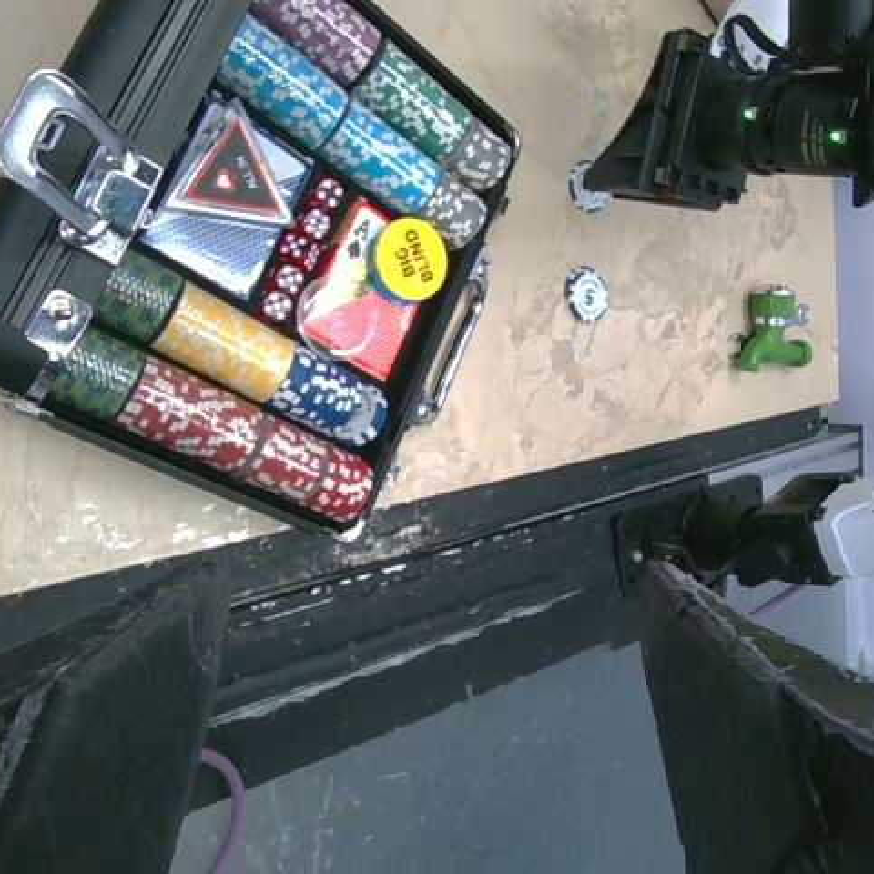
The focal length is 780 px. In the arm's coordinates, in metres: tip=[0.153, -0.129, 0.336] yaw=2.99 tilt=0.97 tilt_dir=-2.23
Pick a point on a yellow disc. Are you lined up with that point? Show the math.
Yellow disc: at (408, 259)
Spot straight below the gripper: (96, 469)
Offset right in the image ~ 0.169 m
Offset up in the image ~ 0.124 m
Image right, in the arm's axes = (cos(yaw), sin(yaw)) = (cos(2.99), sin(2.99)) = (-0.989, 0.151)
Image up, in the arm's axes = (-sin(yaw), cos(yaw)) = (-0.151, -0.989)
Move = offset right * image right + offset up * image up = 0.169 * (-0.989, 0.151) + 0.124 * (-0.151, -0.989) = (-0.186, -0.097) m
New position = tip + move = (0.153, -0.129) + (-0.186, -0.097) = (-0.033, -0.226) m
Length of the move = sqrt((-0.186)**2 + (-0.097)**2) = 0.210 m
Lined up (within 0.02 m)? 0.210 >= 0.02, so no
